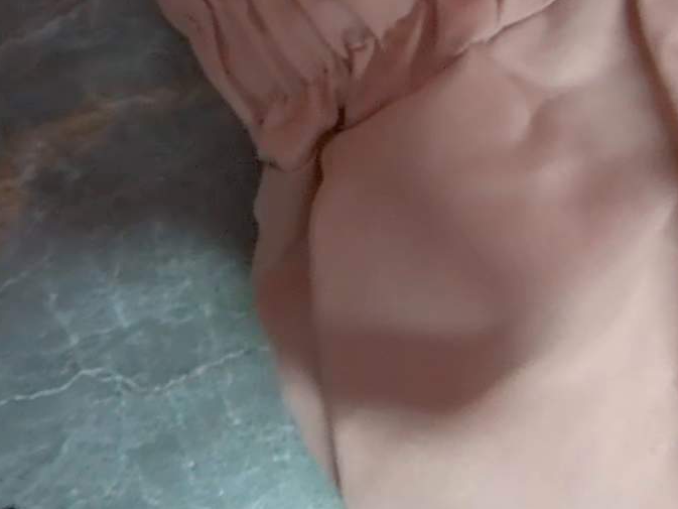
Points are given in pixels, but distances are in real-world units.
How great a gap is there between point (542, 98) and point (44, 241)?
0.101m

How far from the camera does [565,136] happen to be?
133 millimetres

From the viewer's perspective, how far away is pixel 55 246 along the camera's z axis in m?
0.134

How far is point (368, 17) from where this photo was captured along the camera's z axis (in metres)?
0.129

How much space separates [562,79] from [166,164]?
0.265 ft

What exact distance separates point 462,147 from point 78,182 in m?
0.075

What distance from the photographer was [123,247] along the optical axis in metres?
0.136

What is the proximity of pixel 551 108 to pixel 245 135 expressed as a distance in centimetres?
6.2

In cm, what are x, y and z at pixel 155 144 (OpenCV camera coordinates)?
(-3.6, -2.1, 13.4)

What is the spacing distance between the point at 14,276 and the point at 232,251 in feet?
0.135

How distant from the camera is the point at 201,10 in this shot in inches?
4.98

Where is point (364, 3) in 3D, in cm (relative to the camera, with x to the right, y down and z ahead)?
(0.5, -4.6, 12.8)

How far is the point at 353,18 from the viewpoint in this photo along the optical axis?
0.129 meters

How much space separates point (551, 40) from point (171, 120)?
77 millimetres

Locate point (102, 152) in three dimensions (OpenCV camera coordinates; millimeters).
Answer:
(-46, -19, 132)

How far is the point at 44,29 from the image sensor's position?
12.6 cm

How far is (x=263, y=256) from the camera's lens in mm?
137

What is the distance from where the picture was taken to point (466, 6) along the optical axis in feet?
0.428
